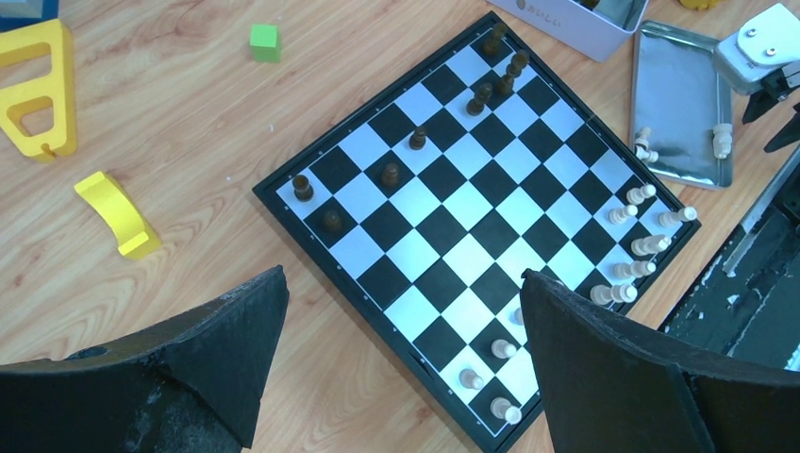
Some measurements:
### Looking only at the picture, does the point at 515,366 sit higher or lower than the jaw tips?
Lower

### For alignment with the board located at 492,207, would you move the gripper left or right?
Right

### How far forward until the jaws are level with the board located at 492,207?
0.181m

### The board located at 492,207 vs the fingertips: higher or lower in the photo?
Higher

